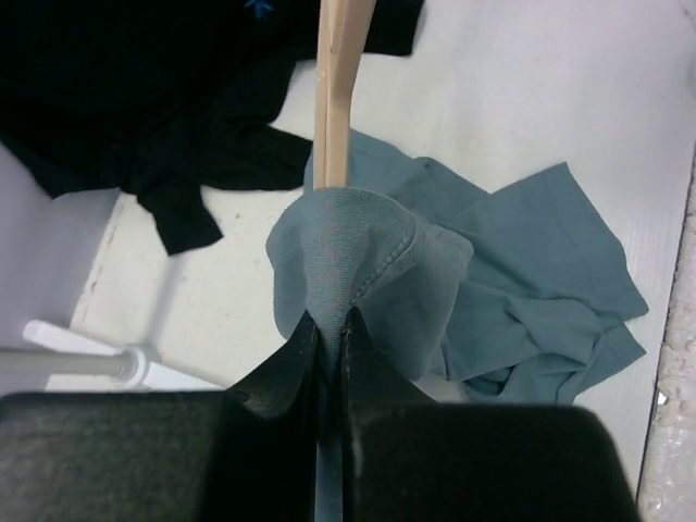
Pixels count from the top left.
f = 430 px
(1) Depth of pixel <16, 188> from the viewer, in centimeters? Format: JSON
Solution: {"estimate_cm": 52.9}
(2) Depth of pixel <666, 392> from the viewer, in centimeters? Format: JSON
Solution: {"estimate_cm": 38.5}
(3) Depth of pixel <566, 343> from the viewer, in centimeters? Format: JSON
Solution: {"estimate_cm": 39.2}
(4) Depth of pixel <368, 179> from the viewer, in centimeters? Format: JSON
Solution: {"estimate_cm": 49.8}
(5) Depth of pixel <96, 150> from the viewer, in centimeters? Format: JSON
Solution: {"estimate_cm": 55.8}
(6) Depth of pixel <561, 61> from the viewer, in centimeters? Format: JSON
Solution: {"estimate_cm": 48.5}
